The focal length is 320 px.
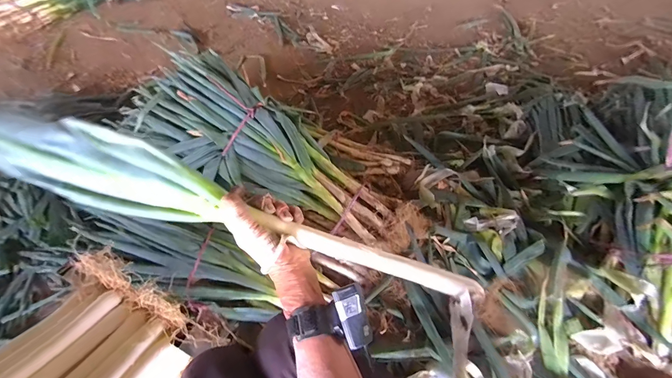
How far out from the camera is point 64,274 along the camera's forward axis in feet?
1.920

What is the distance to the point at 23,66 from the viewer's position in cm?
169.9

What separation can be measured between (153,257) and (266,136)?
0.454 metres

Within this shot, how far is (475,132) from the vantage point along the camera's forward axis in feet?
4.383

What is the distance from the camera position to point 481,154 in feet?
3.578

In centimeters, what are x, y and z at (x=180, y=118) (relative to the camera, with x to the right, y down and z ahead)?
(-46.9, -21.1, 98.2)

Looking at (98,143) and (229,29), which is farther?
(229,29)

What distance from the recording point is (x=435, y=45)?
184.2 centimetres

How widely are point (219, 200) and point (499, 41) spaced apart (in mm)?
2012

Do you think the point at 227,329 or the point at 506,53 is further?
the point at 506,53

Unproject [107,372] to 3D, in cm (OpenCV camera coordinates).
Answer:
(-39.0, 31.4, 55.7)

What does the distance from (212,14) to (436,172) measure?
6.182ft

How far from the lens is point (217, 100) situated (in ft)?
3.246

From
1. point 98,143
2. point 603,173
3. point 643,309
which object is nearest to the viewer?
point 98,143

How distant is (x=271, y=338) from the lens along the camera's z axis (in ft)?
1.326

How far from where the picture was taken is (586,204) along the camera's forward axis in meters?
0.923

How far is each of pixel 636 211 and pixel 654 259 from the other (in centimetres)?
11.4

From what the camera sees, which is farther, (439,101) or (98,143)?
(439,101)

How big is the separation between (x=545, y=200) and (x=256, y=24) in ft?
6.092

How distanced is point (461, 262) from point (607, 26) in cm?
213.1

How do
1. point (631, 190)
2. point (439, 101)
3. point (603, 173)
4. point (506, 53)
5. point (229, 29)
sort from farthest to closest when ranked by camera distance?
point (229, 29)
point (506, 53)
point (439, 101)
point (603, 173)
point (631, 190)

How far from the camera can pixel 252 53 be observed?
182.3 cm

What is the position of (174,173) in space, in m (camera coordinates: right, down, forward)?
(-0.203, -0.020, 0.409)
